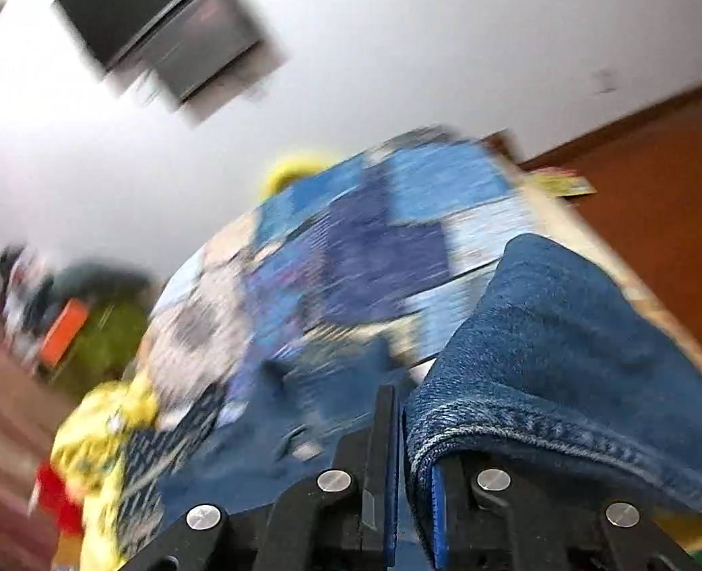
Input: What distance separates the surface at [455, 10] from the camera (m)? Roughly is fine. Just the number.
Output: 1.17
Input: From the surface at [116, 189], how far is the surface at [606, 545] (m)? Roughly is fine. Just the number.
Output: 1.91
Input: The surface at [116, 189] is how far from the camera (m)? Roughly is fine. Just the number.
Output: 1.57
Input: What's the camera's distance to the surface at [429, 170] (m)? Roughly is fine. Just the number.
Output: 0.73
